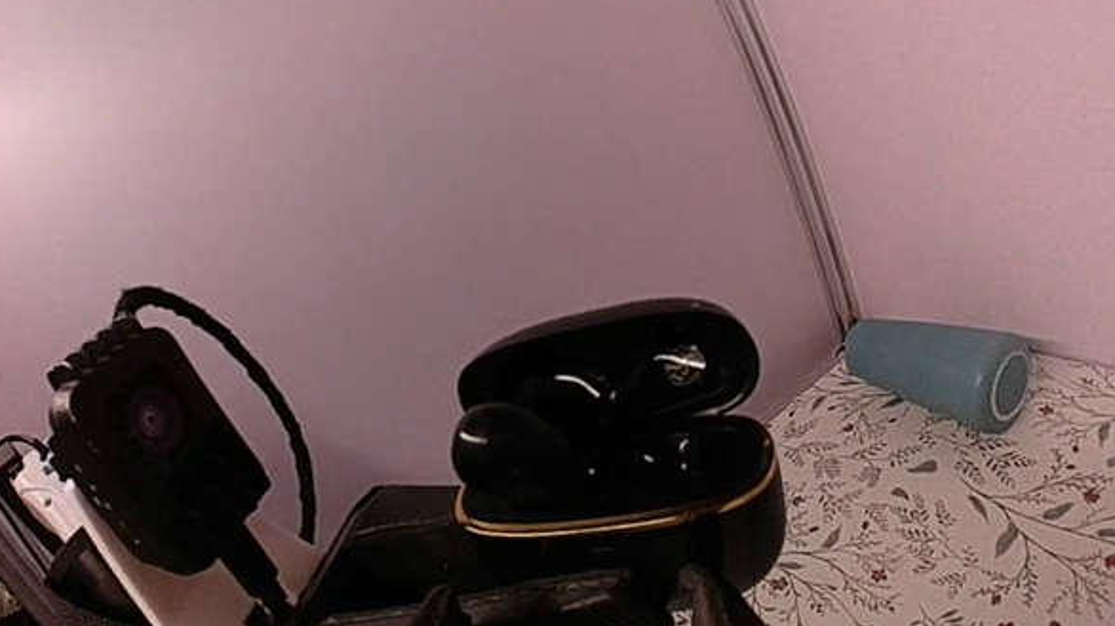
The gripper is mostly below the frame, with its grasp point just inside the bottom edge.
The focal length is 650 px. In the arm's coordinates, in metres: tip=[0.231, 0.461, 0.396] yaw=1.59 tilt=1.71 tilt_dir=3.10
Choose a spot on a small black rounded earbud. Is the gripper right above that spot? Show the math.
Small black rounded earbud: pixel (512, 457)
Spot straight below the gripper: (580, 610)
Gap right in the picture ≈ 0.001 m
Gap up in the picture ≈ 0.010 m
Picture right, in the arm's axes = (cos(yaw), sin(yaw)) = (cos(1.59), sin(1.59)) = (-0.019, 1.000)
Picture up, in the arm's axes = (-sin(yaw), cos(yaw)) = (-1.000, -0.019)
Move = gap right × picture right + gap up × picture up = 0.001 × (-0.019, 1.000) + 0.010 × (-1.000, -0.019) = (-0.010, 0.001) m
New position = tip + move = (0.231, 0.461) + (-0.010, 0.001) = (0.221, 0.462) m
Distance to move = √((-0.010)² + 0.001²) = 0.010 m
Lined up (within 0.02 m)? 0.010 < 0.02, so yes
